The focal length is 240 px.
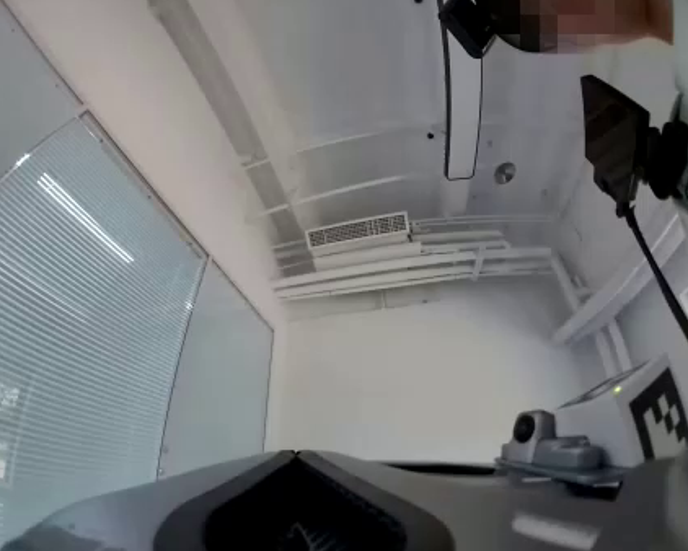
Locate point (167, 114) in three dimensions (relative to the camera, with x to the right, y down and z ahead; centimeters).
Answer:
(-95.9, -100.2, 112.1)

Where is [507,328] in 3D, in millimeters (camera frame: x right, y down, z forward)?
(1769, 497, 2472)

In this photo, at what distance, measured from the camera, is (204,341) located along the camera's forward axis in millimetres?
1251

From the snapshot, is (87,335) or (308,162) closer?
(87,335)

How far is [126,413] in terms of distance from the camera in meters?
0.620

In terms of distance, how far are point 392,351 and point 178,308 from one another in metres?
1.934

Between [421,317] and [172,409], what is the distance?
7.761 ft

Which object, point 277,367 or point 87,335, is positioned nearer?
point 87,335

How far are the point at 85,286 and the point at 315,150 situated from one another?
200.1 cm

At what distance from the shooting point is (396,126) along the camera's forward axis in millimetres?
2016

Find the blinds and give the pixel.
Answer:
[8, 341]

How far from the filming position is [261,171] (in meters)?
2.212

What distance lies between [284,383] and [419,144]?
8.279 ft

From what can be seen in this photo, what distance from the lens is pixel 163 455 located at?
72.8 centimetres

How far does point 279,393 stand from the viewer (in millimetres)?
2084

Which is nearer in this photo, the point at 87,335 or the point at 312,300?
the point at 87,335

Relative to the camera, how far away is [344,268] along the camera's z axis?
2.348 meters

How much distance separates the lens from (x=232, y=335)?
5.181ft
